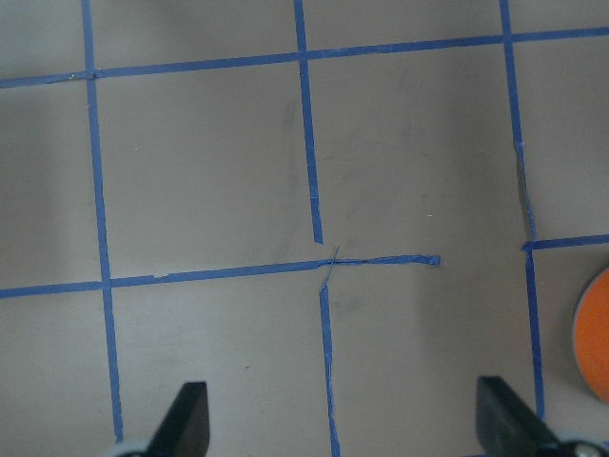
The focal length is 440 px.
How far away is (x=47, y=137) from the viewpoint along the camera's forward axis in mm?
500

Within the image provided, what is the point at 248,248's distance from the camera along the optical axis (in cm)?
50.3

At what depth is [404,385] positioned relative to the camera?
504 millimetres

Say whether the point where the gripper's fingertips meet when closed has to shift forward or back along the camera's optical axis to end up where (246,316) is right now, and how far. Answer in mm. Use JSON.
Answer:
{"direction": "forward", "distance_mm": 342}

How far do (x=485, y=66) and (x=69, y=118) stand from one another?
478 millimetres

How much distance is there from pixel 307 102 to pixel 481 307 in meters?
0.306

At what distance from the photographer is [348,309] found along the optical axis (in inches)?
19.83

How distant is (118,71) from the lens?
50.2 cm

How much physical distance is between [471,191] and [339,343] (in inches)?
9.04

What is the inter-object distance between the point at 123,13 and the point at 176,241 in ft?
0.874

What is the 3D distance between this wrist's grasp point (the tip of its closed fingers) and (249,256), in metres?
0.352

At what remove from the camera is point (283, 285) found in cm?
50.3

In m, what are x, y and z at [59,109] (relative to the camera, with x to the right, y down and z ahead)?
(-0.280, -0.138, 0.501)

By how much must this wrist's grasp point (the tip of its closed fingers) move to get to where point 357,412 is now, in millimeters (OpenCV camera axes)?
(47, 150, 343)

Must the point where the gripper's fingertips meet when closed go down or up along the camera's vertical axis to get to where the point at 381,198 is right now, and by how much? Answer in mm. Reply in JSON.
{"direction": "up", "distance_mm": 94}

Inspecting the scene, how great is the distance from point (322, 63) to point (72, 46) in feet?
0.933

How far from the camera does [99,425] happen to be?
1.641 ft

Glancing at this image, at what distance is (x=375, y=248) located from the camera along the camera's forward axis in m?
0.504

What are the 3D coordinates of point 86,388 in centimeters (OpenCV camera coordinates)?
(-24.9, 18.0, 50.0)

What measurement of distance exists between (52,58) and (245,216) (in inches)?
11.19

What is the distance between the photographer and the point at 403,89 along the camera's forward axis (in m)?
0.505

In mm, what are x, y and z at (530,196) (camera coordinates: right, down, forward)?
(258, -39, 506)
